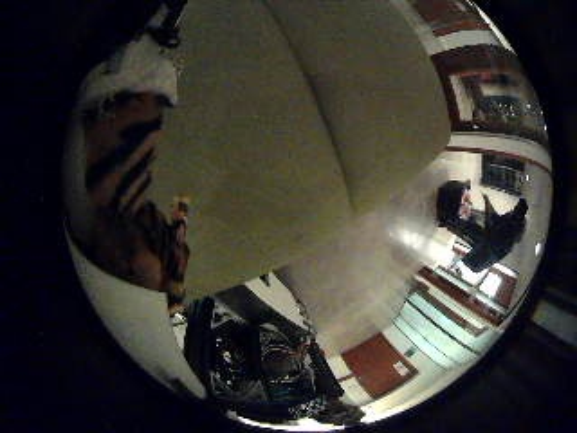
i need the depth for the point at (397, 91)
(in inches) 8.3
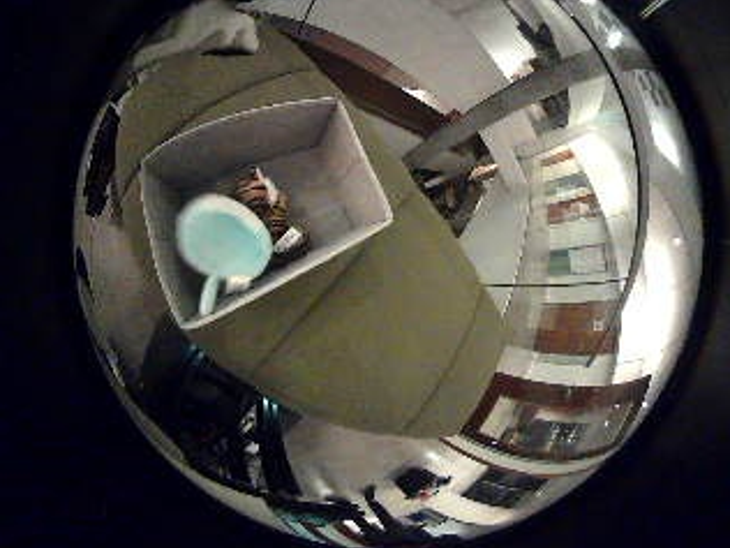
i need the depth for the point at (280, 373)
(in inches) 14.2
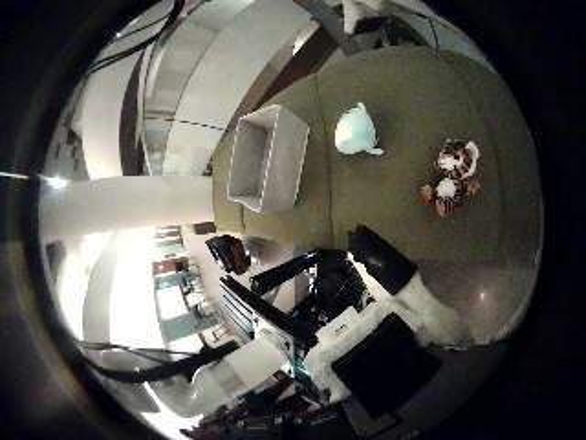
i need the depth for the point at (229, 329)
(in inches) 121.7
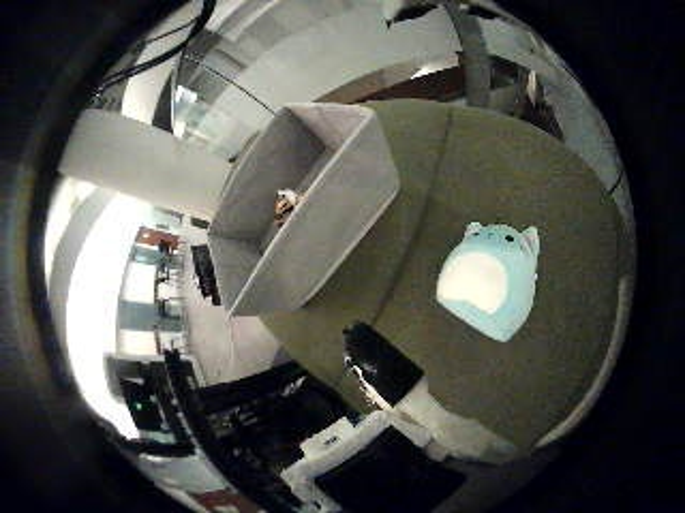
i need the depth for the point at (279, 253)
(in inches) 7.2
